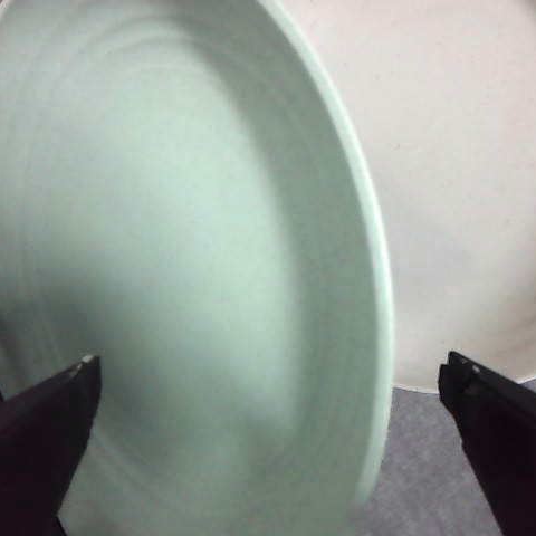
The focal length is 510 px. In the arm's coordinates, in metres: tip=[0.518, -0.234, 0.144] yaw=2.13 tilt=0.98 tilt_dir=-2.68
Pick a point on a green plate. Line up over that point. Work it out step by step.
Green plate: pixel (168, 217)
Going straight down, the gripper lands at: (269, 383)
Gap right in the image ≈ -0.034 m
Gap up in the image ≈ 0.055 m
Image right, in the arm's axes = (cos(yaw), sin(yaw)) = (cos(2.13), sin(2.13)) = (-0.531, 0.848)
Image up, in the arm's axes = (-sin(yaw), cos(yaw)) = (-0.848, -0.531)
Move = gap right × image right + gap up × image up = -0.034 × (-0.531, 0.848) + 0.055 × (-0.848, -0.531) = (-0.029, -0.058) m
New position = tip + move = (0.518, -0.234) + (-0.029, -0.058) = (0.489, -0.292) m
Distance to move = √((-0.029)² + (-0.058)²) = 0.065 m
Already lined up (within 0.02 m)? 0.065 ≥ 0.02, so no
